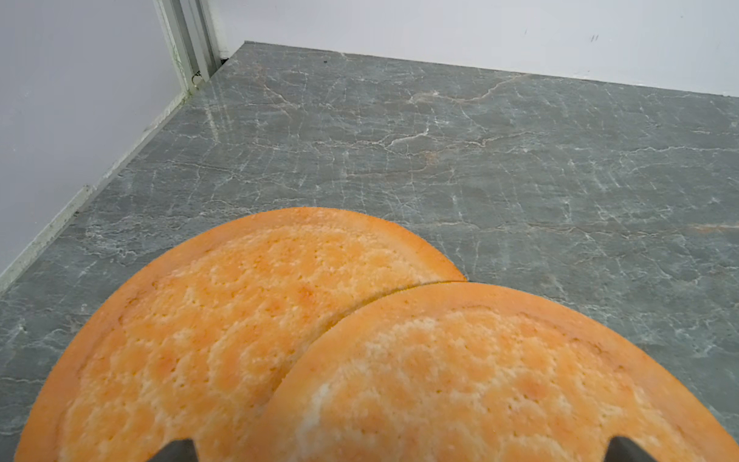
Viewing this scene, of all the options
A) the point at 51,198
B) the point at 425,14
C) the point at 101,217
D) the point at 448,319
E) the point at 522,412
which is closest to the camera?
the point at 522,412

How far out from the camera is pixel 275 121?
34.9 centimetres

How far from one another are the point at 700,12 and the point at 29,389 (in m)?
0.542

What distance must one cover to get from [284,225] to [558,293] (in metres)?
0.170

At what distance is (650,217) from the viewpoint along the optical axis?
271 mm

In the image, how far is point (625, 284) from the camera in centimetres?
23.5

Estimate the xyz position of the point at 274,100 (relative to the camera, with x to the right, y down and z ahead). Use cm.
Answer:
(-8.4, -11.0, 37.3)

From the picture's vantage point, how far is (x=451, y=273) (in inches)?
9.26

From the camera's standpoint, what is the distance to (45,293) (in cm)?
23.7

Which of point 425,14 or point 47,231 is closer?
point 47,231

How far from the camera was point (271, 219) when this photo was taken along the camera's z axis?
266mm

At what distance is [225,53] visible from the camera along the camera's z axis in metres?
0.461

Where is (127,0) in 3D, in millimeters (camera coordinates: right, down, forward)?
(-205, -184, 358)

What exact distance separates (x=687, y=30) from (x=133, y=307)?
48.6cm

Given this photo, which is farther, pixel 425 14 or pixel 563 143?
pixel 425 14

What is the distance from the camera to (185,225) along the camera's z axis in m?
0.272

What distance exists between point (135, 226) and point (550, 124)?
0.327m

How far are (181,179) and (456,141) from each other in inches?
8.31

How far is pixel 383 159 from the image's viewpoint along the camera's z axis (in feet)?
1.031

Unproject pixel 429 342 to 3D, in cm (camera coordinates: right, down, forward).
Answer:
(3.0, 5.1, 20.0)

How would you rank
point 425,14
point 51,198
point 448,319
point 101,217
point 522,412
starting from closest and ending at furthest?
point 522,412, point 448,319, point 101,217, point 51,198, point 425,14

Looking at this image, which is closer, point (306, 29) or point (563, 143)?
point (563, 143)

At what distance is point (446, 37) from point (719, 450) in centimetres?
36.5
